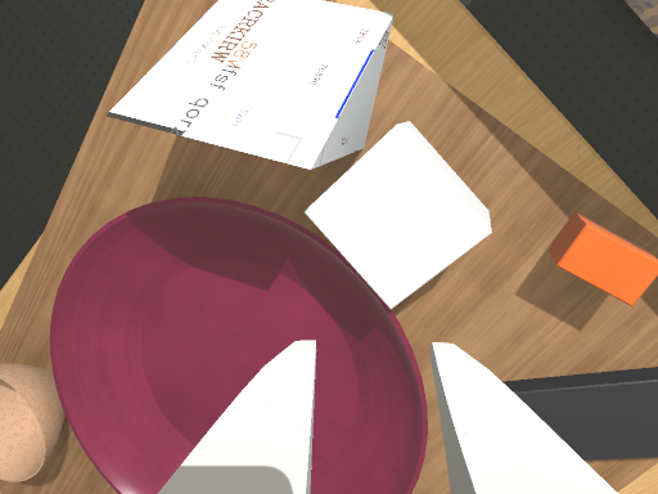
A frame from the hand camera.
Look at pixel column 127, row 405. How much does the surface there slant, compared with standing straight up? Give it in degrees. approximately 58°
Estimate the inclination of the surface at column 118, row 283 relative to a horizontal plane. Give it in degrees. approximately 33°
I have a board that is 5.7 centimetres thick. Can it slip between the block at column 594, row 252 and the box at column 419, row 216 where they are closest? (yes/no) no
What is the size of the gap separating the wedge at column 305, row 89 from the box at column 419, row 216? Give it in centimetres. approximately 0.7 centimetres
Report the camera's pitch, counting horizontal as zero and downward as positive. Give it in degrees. approximately 68°
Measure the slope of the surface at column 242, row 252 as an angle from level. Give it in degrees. approximately 30°
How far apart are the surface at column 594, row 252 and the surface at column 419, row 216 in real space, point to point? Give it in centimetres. approximately 8.7 centimetres
